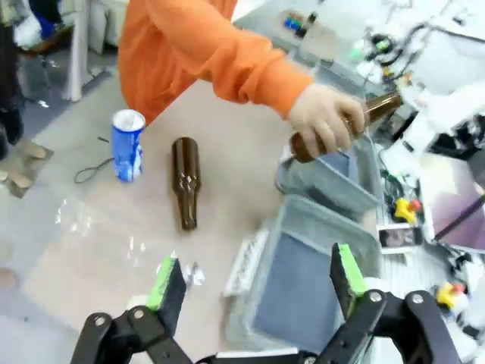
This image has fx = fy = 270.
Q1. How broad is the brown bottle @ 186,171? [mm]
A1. roughly 50 millimeters

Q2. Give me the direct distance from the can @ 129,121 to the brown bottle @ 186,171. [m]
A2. roughly 0.135 meters

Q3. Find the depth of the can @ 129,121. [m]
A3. roughly 0.394 meters

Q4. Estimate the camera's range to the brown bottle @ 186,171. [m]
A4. roughly 0.479 meters

